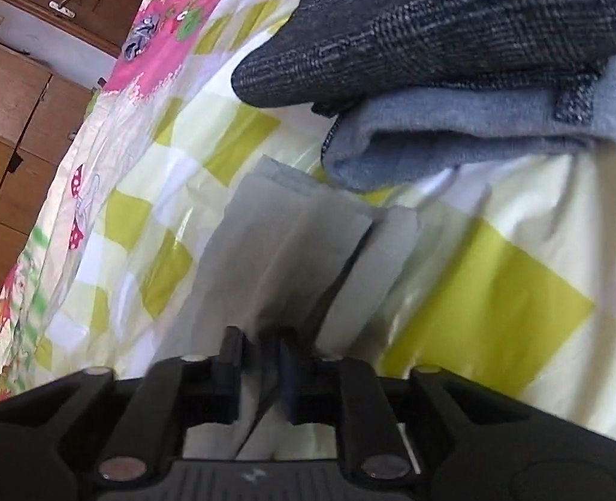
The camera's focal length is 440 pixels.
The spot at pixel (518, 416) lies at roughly 7 cm from the camera.
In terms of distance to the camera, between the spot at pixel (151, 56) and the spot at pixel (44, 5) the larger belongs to the spot at pixel (44, 5).
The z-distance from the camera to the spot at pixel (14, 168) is 191 cm.
